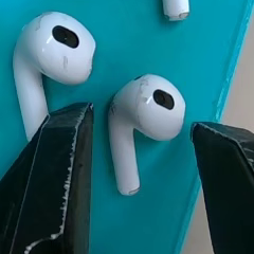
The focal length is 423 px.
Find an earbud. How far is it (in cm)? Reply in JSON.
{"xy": [145, 108], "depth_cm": 9.4}
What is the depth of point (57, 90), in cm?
9.9
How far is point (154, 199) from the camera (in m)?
0.110
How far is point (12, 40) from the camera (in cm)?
9.4
